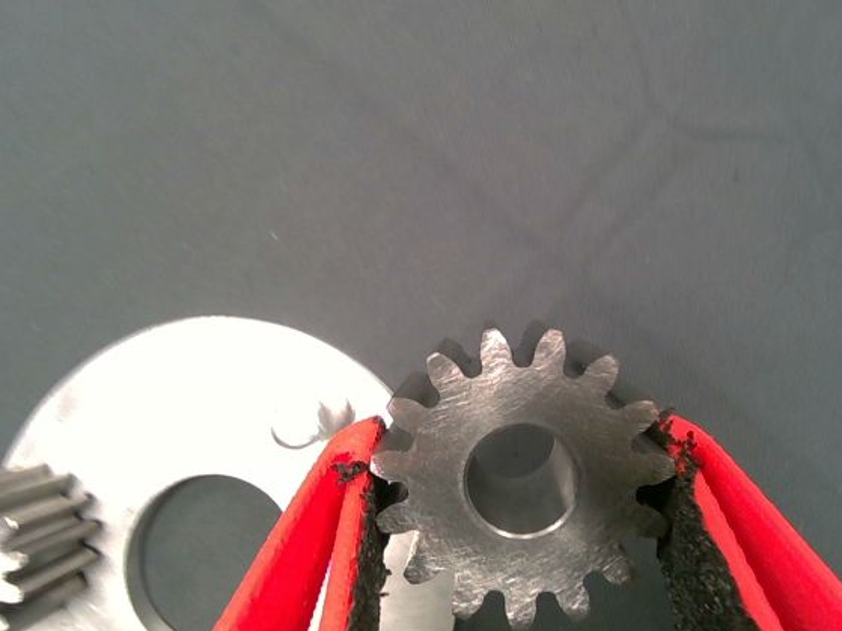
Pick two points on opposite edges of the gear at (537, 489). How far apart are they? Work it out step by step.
Actual size ≈ 3.8 cm
Endpoints: (403, 387), (627, 558)
Apparent size = √((627 − 403)² + (558 − 387)²) = 282 px
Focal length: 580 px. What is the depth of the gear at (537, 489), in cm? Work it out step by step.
Distance = focal length × actual size / apparent size = 580 × 3.8 / 282 = 7.8 cm
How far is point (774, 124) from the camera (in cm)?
17.4
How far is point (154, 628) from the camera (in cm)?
16.7
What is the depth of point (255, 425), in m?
0.17
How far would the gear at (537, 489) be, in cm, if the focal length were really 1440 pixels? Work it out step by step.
Distance = focal length × actual size / apparent size = 1440 × 3.8 / 282 = 19.4 cm
